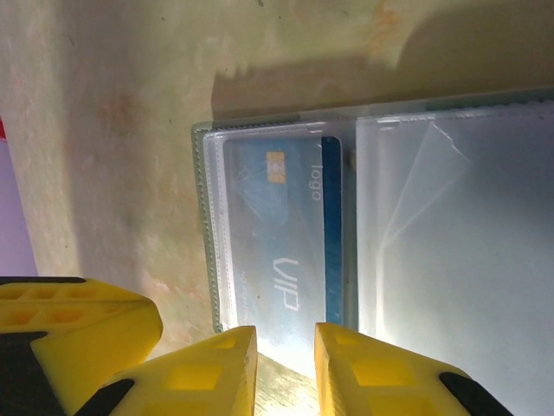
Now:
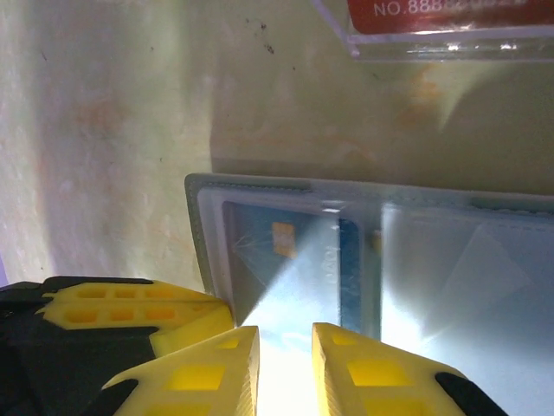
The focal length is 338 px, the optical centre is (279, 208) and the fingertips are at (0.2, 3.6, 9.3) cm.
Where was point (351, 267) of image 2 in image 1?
[332, 182]
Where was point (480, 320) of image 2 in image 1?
[436, 210]
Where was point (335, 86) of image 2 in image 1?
[313, 27]
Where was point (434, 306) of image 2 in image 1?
[398, 204]
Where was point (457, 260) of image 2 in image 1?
[415, 156]
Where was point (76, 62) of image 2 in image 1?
[99, 43]
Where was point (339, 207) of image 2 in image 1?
[322, 128]
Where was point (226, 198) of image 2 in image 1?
[227, 137]
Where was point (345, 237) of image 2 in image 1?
[327, 155]
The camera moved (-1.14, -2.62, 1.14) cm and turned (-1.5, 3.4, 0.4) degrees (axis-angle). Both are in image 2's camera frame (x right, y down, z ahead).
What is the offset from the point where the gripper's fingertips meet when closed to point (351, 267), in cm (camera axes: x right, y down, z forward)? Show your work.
Same point in image 1: (332, 182)
Lens distortion: small
Without the rotation = (332, 182) rotated by (1.5, -3.4, -0.4) degrees = (312, 173)
Parallax in y = 173 - 267 = -94 px
Pixels from centre = 173 - 208 = -35 px
Depth = (focal length · move down - pixels from centre · move ahead) / parallax = (338 · (-2.62) - (-35) · 1.14) / (-94) = (-885.56 - (-39.9)) / (-94) = -845.66 / (-94) = 9.0 cm
Right of the camera = (x - centre x) · depth / focal length = (351 - 279) · 9.0 / 338 = 1.9 cm
Down from the camera = (y - centre y) · depth / focal length = (267 - 208) · 9.0 / 338 = 1.6 cm
From the fingertips = (right, down, depth) - fingertips = (1.9, 1.6, 9.0) - (0.2, 3.6, 9.3) = (1.7, -2.0, -0.3) cm
Between the fingers? no
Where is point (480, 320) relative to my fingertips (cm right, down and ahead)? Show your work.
Same point in image 1: (436, 210)
Lens distortion: small
Without the rotation = (436, 210) rotated by (1.5, -3.4, -0.4) degrees = (412, 200)
Parallax in y = 200 - 320 = -120 px
Pixels from centre = 200 - 208 = -8 px
Depth = (focal length · move down - pixels from centre · move ahead) / parallax = (338 · (-2.62) - (-8) · 1.14) / (-120) = (-885.56 - (-9.12)) / (-120) = -876.44 / (-120) = 7.3 cm
Right of the camera = (x - centre x) · depth / focal length = (480 - 279) · 7.3 / 338 = 4.3 cm
Down from the camera = (y - centre y) · depth / focal length = (320 - 208) · 7.3 / 338 = 2.4 cm
From the fingertips = (right, down, depth) - fingertips = (4.3, 2.4, 7.3) - (0.2, 3.6, 9.3) = (4.1, -1.2, -2.0) cm
Between the fingers? maybe
